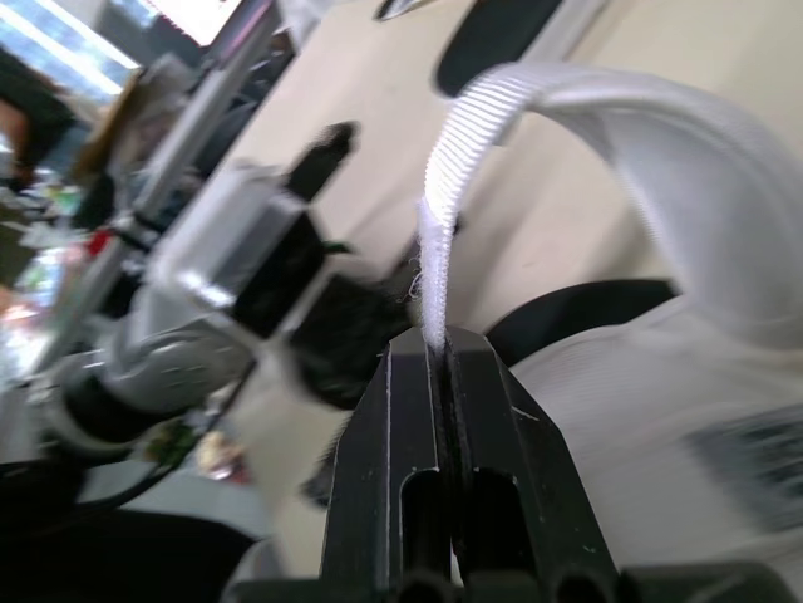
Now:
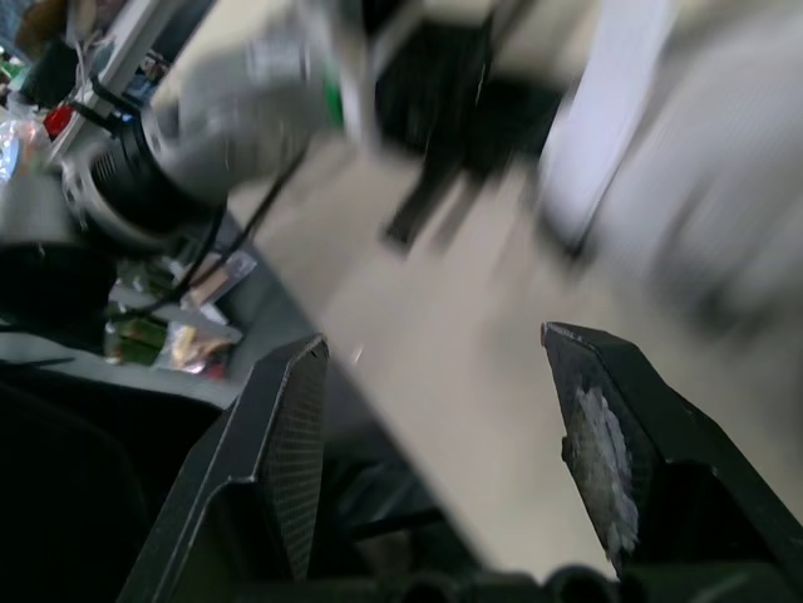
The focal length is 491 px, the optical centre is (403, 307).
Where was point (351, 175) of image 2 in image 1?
hidden
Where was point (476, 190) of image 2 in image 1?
hidden
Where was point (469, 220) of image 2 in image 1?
hidden
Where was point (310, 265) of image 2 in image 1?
[268, 463]
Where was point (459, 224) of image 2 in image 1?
hidden
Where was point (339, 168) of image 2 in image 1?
hidden
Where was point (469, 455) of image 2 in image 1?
out of view
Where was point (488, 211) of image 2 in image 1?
hidden
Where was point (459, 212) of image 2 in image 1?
hidden
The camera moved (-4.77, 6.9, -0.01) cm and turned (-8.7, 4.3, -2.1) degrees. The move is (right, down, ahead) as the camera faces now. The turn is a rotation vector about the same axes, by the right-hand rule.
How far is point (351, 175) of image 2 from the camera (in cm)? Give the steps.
Match in image 1: hidden, so can't triangulate
Depth by eye: about 29.4 cm
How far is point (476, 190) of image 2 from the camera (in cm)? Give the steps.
Match in image 1: hidden, so can't triangulate
Depth by eye: about 22.4 cm
